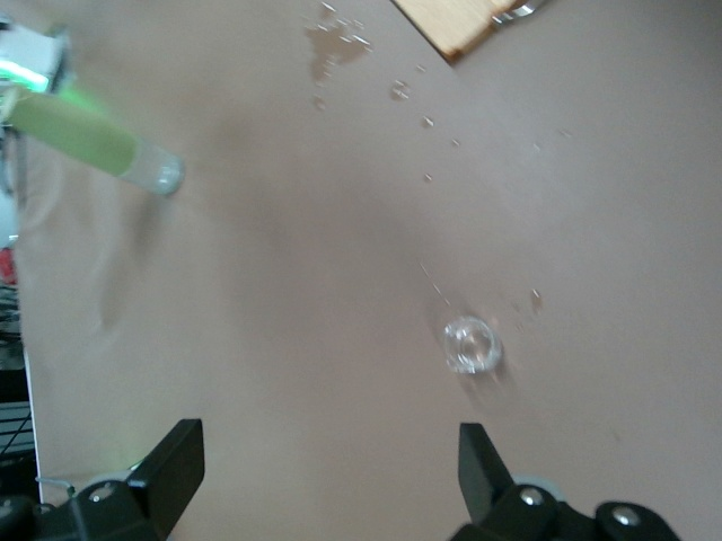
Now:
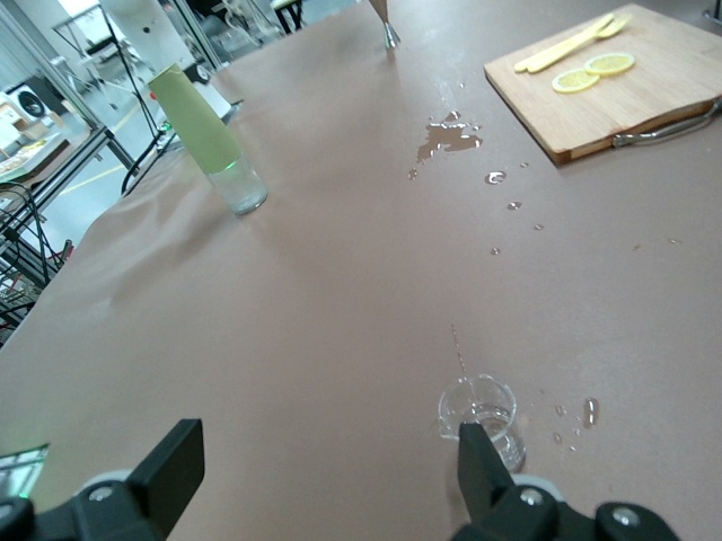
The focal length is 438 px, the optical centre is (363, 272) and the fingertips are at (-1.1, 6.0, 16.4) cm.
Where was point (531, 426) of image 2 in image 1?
[501, 325]
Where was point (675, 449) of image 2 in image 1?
[592, 311]
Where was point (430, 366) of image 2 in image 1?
[415, 299]
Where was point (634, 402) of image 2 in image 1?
[562, 285]
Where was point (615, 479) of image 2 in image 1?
[561, 344]
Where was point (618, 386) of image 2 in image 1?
[549, 275]
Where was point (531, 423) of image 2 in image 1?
[500, 322]
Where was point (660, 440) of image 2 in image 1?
[583, 308]
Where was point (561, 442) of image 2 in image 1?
[522, 329]
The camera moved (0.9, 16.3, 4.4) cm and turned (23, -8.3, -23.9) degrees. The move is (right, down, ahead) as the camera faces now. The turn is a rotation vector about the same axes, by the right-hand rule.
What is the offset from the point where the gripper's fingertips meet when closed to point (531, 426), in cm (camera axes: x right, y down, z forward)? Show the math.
Same point in image 1: (501, 325)
Lens distortion: small
With the camera's turn undone = (501, 325) rotated by (-23, 8.3, 23.9) degrees = (521, 613)
Disparity in y = 613 - 426 = 187 px
Pixels from centre = 613 - 272 = 341 px
Depth = (focal length * move down - pixels from centre * move ahead) / disparity = (438 * 16.3 - 341 * 4.4) / 187 = (7139.4 - 1500.4) / 187 = 5639 / 187 = 30.2 cm
Right of the camera = (x - centre x) * depth / focal length = (531 - 363) * 30.2 / 438 = 11.6 cm
Down from the camera = (y - centre y) * depth / focal length = (426 - 272) * 30.2 / 438 = 10.6 cm
Offset = (right, down, depth) - fingertips = (11.6, 10.6, 30.2) - (-1.1, 6.0, 16.4) = (12.7, 4.6, 13.8) cm
Is that point where the fingertips would close? no
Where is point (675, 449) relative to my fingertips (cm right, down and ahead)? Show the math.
Same point in image 1: (592, 311)
Lens distortion: small
With the camera's turn undone = (592, 311) rotated by (-23, 8.3, 23.9) degrees = (643, 656)
Disparity in y = 656 - 449 = 207 px
Pixels from centre = 656 - 272 = 384 px
Depth = (focal length * move down - pixels from centre * move ahead) / disparity = (438 * 16.3 - 384 * 4.4) / 207 = (7139.4 - 1689.6) / 207 = 5449.8 / 207 = 26.3 cm
Right of the camera ~ 18.9 cm
Down from the camera ~ 10.8 cm
Offset = (right, down, depth) - fingertips = (18.9, 10.8, 26.3) - (-1.1, 6.0, 16.4) = (20.0, 4.8, 9.9) cm
Is that point where the fingertips would close? no
